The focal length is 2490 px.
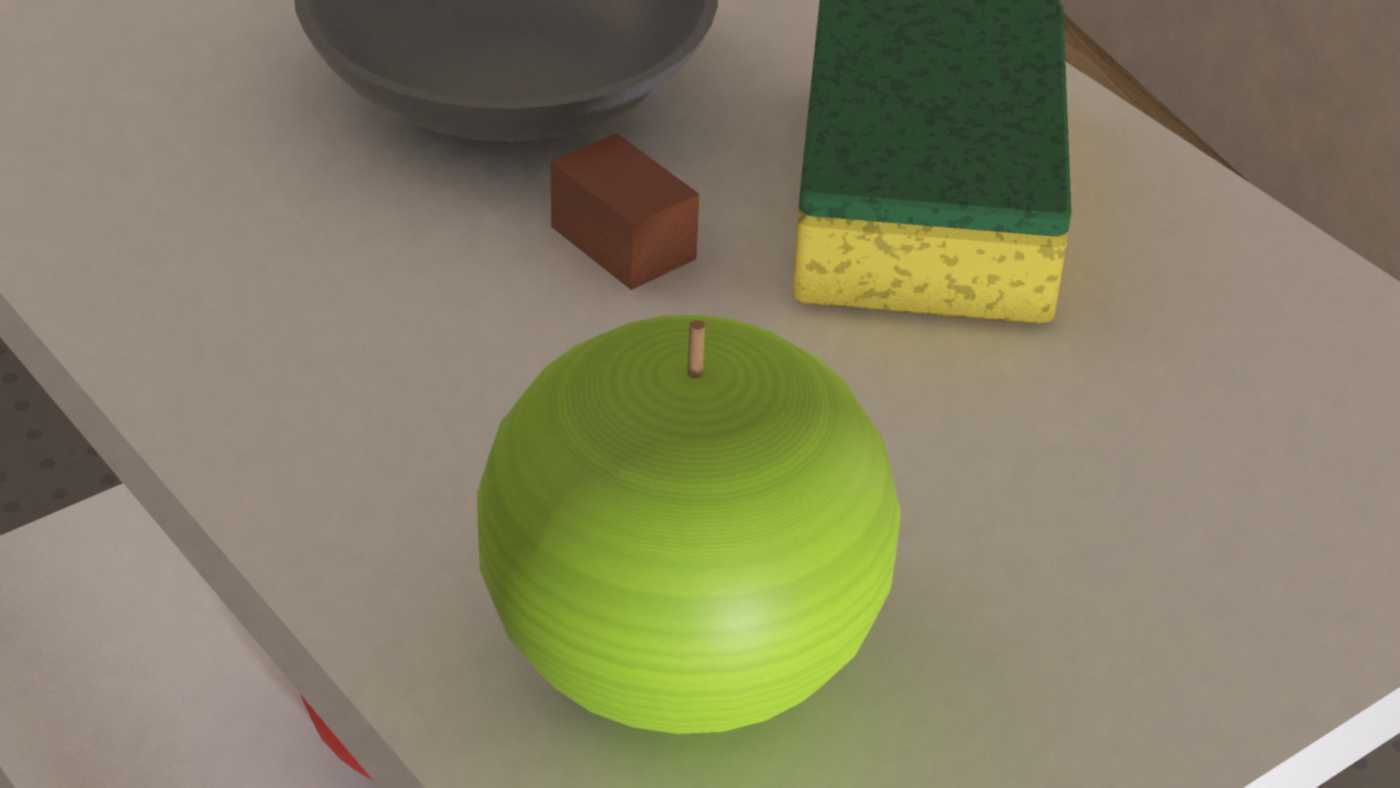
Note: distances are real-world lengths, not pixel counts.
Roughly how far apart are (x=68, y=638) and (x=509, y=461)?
0.373 metres

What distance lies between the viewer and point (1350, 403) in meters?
0.509

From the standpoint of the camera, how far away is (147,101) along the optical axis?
57.6 centimetres

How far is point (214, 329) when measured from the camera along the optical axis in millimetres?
514

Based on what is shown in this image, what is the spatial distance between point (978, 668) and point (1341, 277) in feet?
0.489

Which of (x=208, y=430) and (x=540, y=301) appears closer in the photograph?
(x=208, y=430)

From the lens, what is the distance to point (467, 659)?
446 mm

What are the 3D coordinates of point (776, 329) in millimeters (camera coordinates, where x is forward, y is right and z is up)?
(521, 16, 13)

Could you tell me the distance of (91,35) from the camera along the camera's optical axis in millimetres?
596

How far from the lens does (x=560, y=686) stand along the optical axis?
1.362 feet

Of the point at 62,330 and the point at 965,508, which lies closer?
the point at 965,508

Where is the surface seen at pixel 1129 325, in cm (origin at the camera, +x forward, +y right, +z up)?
(52.6, 9.1, 1.4)

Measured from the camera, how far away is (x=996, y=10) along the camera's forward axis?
0.564 m

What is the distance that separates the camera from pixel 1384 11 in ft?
8.777

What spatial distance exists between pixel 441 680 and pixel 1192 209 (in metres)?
0.216

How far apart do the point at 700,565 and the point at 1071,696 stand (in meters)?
0.089

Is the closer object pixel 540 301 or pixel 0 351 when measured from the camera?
pixel 540 301

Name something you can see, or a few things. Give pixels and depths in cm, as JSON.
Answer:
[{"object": "block", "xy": [624, 210], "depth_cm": 52.1}]
